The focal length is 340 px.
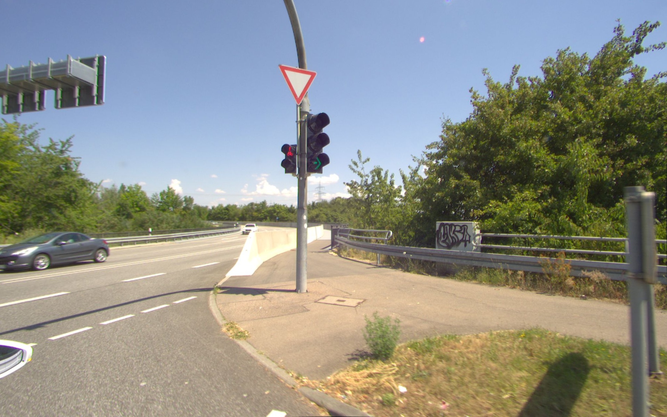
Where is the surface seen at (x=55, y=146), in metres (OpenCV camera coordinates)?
(-20.93, -4.92, 25.63)

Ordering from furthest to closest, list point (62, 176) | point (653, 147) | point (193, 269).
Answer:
1. point (62, 176)
2. point (193, 269)
3. point (653, 147)

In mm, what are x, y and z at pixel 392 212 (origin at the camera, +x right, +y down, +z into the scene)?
(2946, -131, 17151)

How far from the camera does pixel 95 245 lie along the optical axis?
14.9 m

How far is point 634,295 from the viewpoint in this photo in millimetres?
5879

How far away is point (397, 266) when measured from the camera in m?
10.4

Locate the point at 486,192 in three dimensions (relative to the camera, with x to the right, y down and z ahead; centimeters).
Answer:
(428, -59, 954)

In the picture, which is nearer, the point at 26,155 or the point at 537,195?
the point at 537,195

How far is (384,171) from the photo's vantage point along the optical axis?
56.3 feet

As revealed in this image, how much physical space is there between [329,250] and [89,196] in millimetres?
26576

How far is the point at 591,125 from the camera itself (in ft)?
29.3

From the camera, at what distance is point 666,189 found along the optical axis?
8.62 m

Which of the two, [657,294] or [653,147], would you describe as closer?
[657,294]

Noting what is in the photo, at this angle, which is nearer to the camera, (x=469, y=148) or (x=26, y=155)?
(x=469, y=148)

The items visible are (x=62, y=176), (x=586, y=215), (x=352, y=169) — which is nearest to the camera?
(x=586, y=215)

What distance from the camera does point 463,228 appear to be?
28.2 ft

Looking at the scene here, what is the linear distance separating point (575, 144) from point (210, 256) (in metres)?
14.7

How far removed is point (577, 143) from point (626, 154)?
1.44 metres

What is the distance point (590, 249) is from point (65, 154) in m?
33.3

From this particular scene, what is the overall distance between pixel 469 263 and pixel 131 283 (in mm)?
8360

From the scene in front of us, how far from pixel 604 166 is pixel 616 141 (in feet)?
6.68

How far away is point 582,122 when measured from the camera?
952 cm

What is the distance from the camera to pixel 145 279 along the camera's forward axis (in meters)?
9.06
